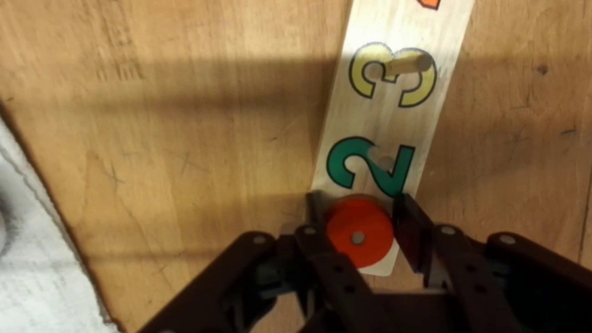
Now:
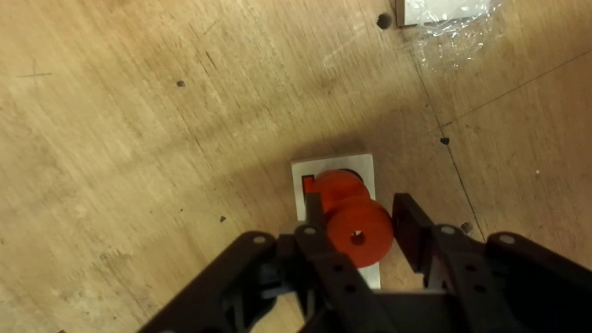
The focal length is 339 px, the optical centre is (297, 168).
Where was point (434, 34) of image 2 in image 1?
out of view
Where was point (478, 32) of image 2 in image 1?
out of view
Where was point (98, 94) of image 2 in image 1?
out of view
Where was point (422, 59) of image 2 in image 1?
out of view
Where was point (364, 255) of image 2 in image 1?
moved
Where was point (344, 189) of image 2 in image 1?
moved
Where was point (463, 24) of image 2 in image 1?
out of view
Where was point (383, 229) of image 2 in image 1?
moved
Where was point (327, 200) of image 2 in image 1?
moved
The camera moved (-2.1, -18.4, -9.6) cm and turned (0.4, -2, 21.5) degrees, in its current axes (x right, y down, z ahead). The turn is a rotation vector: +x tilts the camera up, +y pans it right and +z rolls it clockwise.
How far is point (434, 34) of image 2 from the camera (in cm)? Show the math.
Same point in image 1: out of view, so can't triangulate
Depth ≈ 21.5 cm
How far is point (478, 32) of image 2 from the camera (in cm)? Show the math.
Same point in image 1: out of view, so can't triangulate
Depth ≈ 21.7 cm
